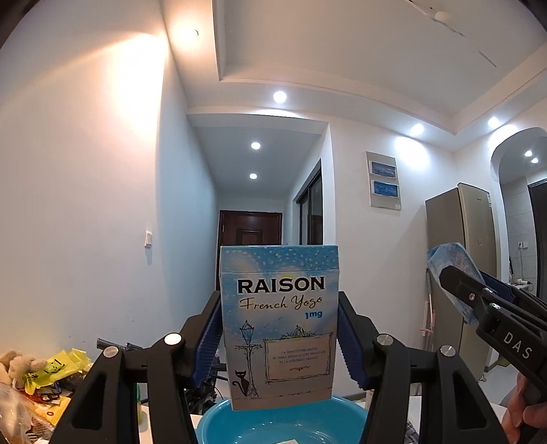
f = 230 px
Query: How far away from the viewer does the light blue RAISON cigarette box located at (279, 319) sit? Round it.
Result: Close to 9 cm.
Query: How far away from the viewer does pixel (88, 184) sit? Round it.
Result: Close to 64 cm.
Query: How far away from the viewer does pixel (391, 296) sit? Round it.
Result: Close to 157 cm.
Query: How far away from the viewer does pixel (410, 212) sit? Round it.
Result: Close to 174 cm.
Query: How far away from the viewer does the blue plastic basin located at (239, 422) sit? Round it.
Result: Close to 34 cm.
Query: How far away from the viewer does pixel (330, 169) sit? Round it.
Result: Close to 183 cm.
